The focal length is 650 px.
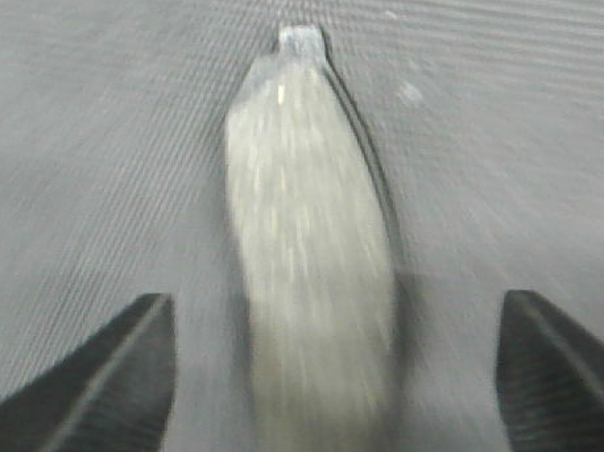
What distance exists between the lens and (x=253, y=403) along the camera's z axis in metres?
0.186

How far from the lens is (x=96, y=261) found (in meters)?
0.187

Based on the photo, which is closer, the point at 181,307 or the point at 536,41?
the point at 536,41

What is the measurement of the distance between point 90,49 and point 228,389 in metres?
0.101

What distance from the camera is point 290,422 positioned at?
183 mm

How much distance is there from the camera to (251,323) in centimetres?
18.2

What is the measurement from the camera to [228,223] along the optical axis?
0.590 feet

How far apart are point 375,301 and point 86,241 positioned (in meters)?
0.082

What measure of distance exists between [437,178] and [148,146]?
7.8cm

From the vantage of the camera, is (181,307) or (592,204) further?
(181,307)

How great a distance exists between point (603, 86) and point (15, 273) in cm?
16.7

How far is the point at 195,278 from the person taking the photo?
0.184m

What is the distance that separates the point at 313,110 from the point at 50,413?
0.344ft

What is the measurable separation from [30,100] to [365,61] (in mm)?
92

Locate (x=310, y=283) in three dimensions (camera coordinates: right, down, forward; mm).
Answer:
(2, 15, 174)

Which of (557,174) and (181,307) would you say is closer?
(557,174)

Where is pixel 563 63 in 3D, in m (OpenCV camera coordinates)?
(0.066, -0.041, 0.160)

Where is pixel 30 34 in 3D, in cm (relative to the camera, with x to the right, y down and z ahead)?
(-7.3, -5.2, 17.8)

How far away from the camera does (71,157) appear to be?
0.183 metres

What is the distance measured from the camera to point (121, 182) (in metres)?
0.182

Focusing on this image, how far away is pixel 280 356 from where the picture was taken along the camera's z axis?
17.9 cm
